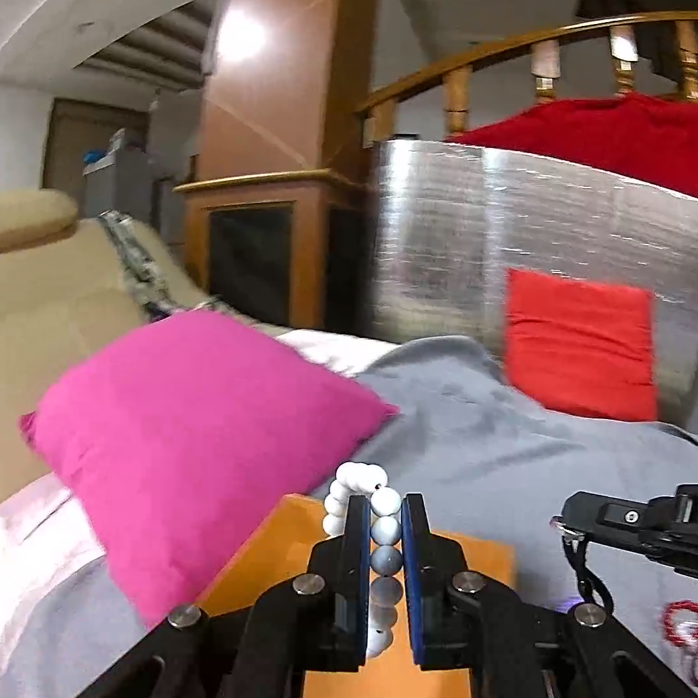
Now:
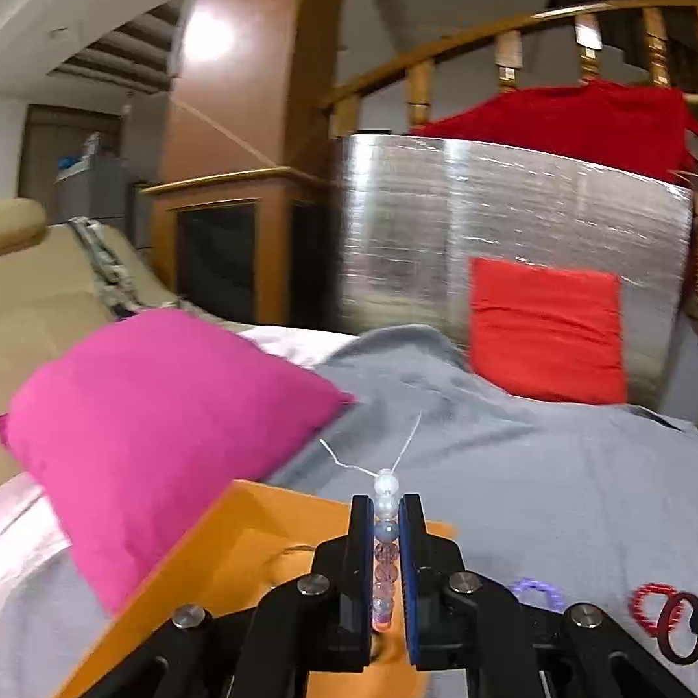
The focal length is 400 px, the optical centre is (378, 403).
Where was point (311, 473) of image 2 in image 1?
hidden
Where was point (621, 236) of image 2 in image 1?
[654, 252]
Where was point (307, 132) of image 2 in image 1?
[343, 135]
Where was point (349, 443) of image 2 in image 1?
[394, 455]
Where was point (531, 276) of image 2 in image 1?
[566, 289]
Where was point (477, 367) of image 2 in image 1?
[514, 380]
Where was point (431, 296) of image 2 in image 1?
[466, 305]
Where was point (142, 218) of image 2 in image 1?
[168, 215]
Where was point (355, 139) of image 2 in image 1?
[393, 144]
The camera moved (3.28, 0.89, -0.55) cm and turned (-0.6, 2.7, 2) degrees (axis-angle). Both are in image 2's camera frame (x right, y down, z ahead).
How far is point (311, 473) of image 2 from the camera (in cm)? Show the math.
Same point in image 1: hidden, so can't triangulate
Depth by eye ≈ 45.8 cm
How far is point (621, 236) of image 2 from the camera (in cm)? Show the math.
Same point in image 1: (654, 252)
Lens distortion: too large to triangulate
Depth by eye ≈ 84.9 cm
